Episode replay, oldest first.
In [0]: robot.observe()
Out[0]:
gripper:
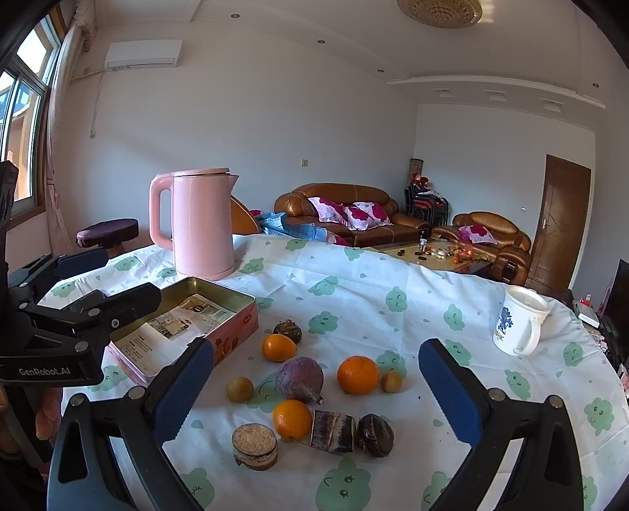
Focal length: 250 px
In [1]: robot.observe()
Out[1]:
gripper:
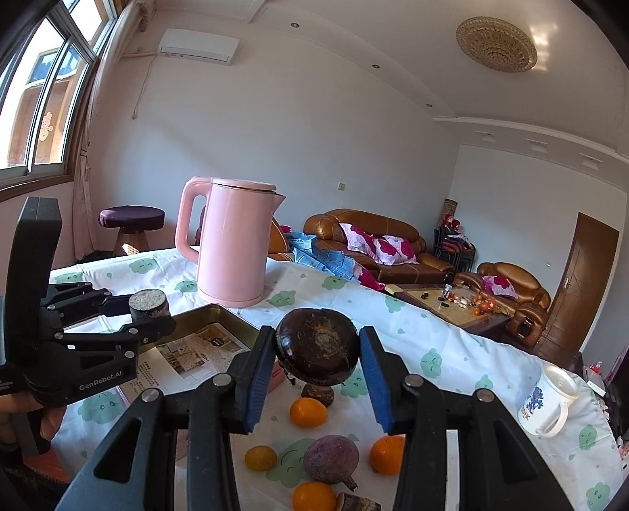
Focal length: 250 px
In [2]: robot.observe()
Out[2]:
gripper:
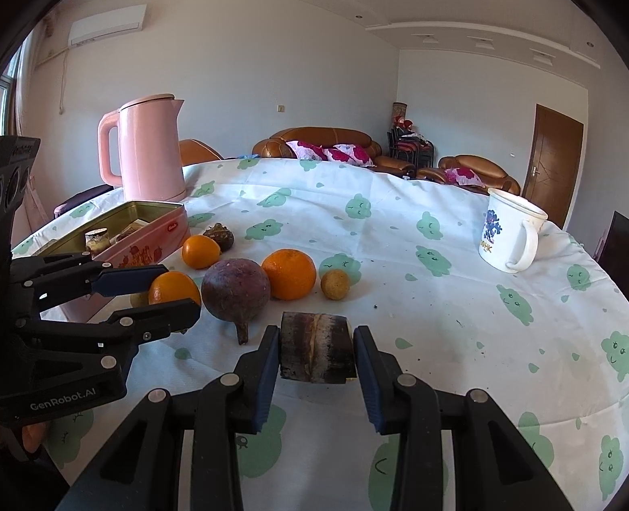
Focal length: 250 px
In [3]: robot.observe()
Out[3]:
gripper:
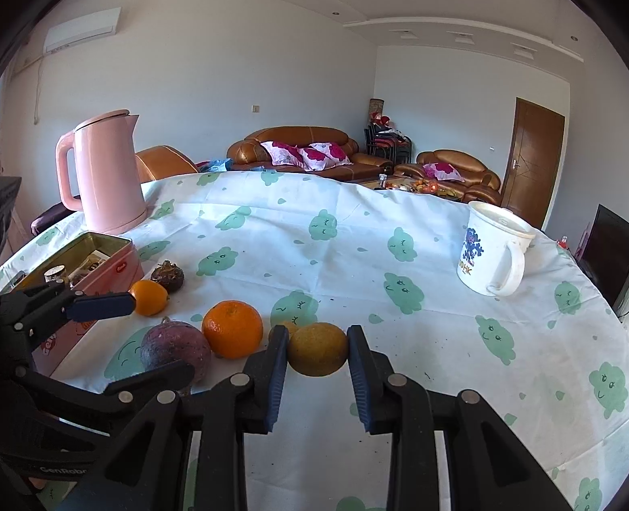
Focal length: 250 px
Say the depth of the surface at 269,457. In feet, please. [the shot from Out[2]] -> 0.3 ft
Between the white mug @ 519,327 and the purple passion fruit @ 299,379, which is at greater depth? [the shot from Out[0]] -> The white mug
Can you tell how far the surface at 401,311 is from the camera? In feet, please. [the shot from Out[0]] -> 1.4 ft
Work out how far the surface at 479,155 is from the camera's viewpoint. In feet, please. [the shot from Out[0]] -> 10.8 ft
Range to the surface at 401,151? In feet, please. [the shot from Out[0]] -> 13.3 ft
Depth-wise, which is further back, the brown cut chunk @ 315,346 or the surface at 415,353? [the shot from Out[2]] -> The surface at 415,353
